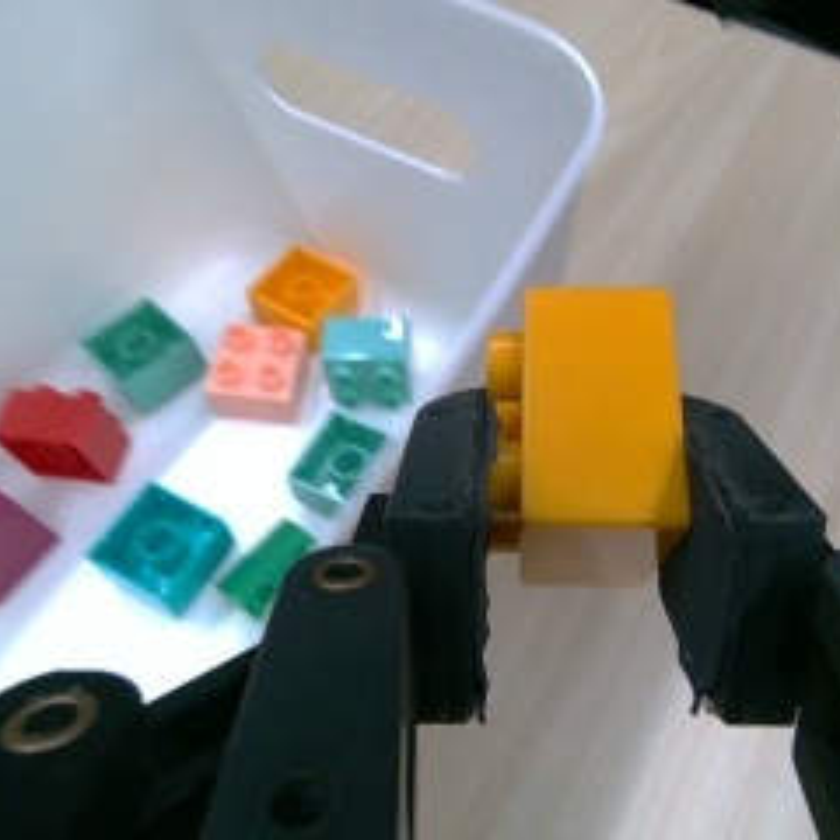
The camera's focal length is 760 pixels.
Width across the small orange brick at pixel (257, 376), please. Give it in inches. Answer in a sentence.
Width-wise, the small orange brick at pixel (257, 376) comes in at 1.3 inches.
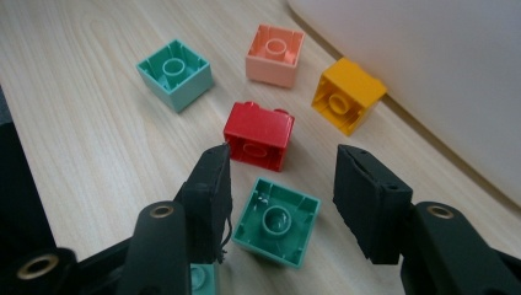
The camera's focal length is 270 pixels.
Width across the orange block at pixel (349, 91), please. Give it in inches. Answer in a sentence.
Width-wise, the orange block at pixel (349, 91) comes in at 1.2 inches.
